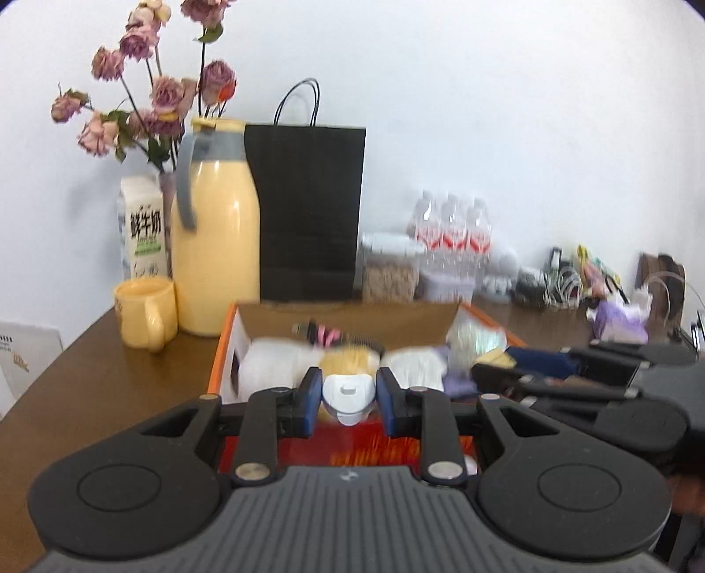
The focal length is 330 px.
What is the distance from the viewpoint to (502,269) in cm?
70.5

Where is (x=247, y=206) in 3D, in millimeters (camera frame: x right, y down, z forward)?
(-145, -123, 438)

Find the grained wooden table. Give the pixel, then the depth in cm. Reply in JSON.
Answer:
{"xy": [106, 375], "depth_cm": 32.0}

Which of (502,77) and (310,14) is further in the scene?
(502,77)

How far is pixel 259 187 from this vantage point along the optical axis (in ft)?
1.78

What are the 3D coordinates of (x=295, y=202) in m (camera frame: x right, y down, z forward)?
(-0.095, -0.161, 0.555)

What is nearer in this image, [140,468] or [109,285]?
[140,468]

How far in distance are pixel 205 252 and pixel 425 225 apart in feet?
1.47

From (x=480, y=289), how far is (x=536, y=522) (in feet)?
2.51

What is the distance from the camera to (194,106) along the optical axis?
486mm

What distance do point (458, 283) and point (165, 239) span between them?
0.55 meters

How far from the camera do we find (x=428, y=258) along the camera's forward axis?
67.6 centimetres

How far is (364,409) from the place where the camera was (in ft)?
0.44

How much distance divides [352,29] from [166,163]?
1.557ft

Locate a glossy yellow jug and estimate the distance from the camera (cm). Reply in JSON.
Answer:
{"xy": [216, 247], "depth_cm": 41.8}

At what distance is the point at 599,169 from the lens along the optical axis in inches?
28.10

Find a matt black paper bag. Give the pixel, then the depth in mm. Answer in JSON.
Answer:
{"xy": [309, 212], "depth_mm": 561}

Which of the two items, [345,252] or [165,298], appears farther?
[345,252]

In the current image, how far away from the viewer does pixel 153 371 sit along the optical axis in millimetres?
347

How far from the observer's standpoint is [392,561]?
3.7 centimetres
